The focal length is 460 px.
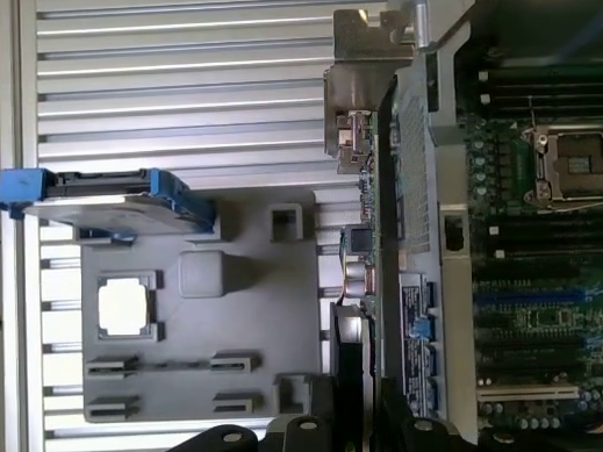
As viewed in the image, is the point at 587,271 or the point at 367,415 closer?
the point at 367,415

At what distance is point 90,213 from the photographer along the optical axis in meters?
0.317

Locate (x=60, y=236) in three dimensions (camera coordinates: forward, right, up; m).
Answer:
(0.440, -0.225, -0.010)

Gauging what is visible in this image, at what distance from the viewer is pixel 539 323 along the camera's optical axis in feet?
1.270

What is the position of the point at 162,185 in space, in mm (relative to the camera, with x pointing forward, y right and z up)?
(273, -81, 23)

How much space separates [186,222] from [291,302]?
12.3 cm

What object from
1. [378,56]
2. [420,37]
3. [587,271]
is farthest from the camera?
[587,271]

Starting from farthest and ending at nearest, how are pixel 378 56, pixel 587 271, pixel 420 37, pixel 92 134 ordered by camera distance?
pixel 92 134, pixel 587 271, pixel 420 37, pixel 378 56

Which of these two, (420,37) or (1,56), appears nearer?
(420,37)

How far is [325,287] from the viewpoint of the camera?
1.387 ft

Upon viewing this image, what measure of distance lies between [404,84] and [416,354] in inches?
8.89

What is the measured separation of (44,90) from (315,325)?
0.343 meters

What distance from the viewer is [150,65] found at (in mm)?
453

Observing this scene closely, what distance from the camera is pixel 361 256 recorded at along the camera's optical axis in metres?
0.158

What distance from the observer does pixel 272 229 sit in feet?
1.265

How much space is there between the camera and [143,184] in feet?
0.916

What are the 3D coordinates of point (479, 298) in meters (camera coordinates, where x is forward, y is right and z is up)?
(0.391, 0.156, -0.063)

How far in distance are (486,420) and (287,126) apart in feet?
1.047

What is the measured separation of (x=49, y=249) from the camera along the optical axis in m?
0.439

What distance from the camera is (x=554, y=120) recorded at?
1.319 feet

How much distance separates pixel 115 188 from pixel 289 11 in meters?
0.267

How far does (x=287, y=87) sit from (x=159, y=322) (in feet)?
0.815
